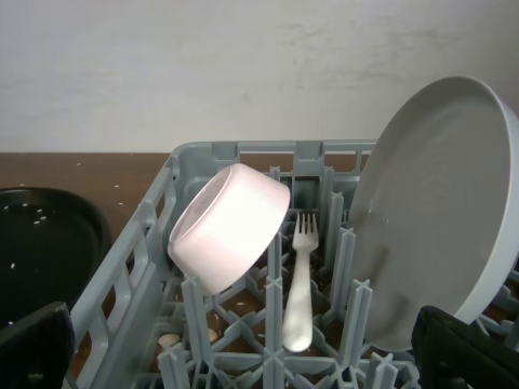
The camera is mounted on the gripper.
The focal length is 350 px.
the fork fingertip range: 0.179 m
